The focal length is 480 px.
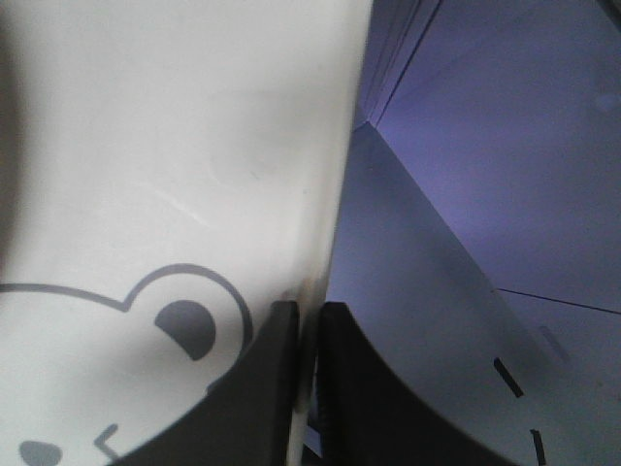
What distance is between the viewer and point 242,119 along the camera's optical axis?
108 mm

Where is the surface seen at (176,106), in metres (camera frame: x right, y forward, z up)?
(-0.041, 0.148, 0.035)

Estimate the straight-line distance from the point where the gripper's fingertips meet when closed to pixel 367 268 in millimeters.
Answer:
911

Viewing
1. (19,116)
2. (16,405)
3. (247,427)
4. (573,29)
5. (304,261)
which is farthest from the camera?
(573,29)

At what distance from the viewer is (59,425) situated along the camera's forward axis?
15.6cm

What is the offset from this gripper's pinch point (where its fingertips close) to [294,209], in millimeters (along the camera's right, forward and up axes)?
(-4, -16, 32)

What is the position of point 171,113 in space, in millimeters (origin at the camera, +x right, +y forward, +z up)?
(-43, 149, 33)

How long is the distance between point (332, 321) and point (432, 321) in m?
1.017

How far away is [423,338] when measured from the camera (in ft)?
3.417

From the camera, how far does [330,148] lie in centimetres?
10.9

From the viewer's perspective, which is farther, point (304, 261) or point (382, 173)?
point (382, 173)

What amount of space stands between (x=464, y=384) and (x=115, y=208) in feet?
3.401

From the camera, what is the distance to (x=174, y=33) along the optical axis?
0.410 feet

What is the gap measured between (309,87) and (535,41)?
34.7 centimetres

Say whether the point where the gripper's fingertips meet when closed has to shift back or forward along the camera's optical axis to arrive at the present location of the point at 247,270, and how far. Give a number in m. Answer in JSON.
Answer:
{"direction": "back", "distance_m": 0.032}

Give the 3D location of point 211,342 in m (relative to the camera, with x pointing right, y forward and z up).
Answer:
(-0.025, 0.124, -0.032)

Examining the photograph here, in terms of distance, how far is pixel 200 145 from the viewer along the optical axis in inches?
4.63

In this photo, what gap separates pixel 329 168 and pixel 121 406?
4.15 inches

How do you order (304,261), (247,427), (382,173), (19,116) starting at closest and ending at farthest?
(247,427)
(304,261)
(19,116)
(382,173)

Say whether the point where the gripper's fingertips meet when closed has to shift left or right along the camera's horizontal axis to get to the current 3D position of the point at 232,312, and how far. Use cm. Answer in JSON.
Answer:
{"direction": "left", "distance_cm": 2.0}

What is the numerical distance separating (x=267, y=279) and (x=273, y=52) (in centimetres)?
6.2

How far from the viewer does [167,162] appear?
6.11 inches

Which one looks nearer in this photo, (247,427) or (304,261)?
(247,427)

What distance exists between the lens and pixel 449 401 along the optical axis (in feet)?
3.404

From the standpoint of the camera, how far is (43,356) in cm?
16.2

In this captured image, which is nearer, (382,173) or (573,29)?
(573,29)

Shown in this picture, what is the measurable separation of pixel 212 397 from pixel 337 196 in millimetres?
49
